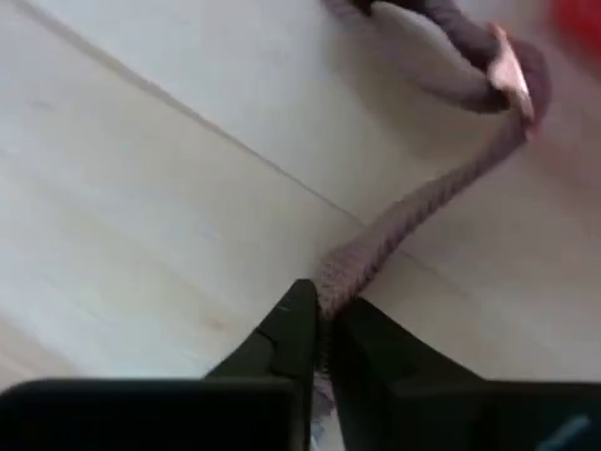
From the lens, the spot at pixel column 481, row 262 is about 10.4cm away.
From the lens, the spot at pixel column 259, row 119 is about 10.7cm away.
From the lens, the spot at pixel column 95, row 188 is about 11.9cm away.
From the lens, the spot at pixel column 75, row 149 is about 11.8cm away.
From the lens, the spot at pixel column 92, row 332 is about 12.9cm away.
